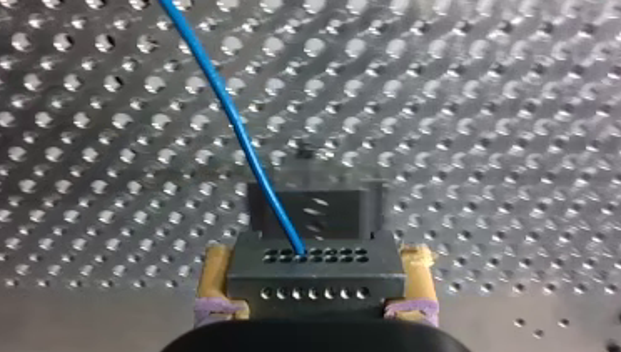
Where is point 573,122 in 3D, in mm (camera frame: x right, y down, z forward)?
(137, -28, 263)

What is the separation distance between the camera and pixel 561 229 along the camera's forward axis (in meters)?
0.30

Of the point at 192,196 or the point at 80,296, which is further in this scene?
the point at 80,296

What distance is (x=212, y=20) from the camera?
24.1cm

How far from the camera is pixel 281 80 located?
0.25 m

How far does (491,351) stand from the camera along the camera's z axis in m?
0.35

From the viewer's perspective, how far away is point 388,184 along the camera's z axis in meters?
0.28

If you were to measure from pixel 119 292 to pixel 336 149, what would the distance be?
0.17 m

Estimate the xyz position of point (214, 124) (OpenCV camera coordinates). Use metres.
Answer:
(-0.050, -0.027, 0.263)

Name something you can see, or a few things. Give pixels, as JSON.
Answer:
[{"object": "blue cable", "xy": [227, 107]}, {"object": "black connector", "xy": [314, 269]}]

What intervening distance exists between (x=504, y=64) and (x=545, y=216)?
0.10 metres

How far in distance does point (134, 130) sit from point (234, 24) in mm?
79

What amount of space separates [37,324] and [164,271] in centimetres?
10.1

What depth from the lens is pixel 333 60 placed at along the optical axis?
0.25m

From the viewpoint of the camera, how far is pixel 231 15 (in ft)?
0.78

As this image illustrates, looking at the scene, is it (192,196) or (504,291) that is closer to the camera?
(192,196)

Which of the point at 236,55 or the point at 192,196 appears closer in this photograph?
the point at 236,55

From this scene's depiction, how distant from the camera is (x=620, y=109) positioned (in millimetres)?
260
